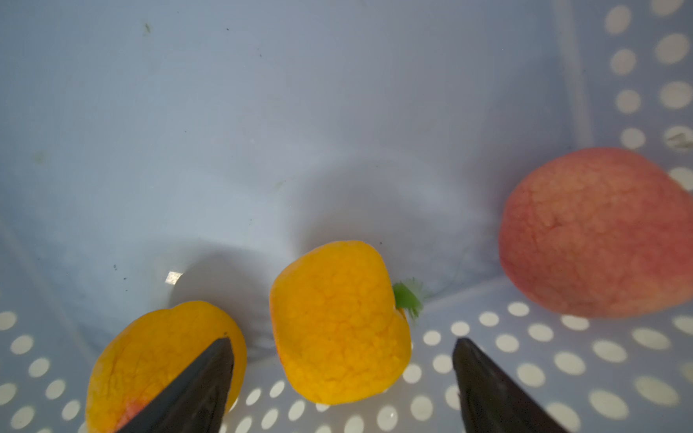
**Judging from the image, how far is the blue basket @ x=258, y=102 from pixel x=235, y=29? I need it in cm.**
roughly 3.0 centimeters

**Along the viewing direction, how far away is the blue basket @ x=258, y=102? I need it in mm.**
The blue basket @ x=258, y=102 sits about 122 millimeters away.

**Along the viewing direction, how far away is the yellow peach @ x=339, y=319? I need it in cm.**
Somewhere near 9.9 centimeters.

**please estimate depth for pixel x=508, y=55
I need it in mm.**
117 millimeters or so.

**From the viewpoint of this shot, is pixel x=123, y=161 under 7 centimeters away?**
nope

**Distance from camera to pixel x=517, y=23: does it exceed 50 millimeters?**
yep

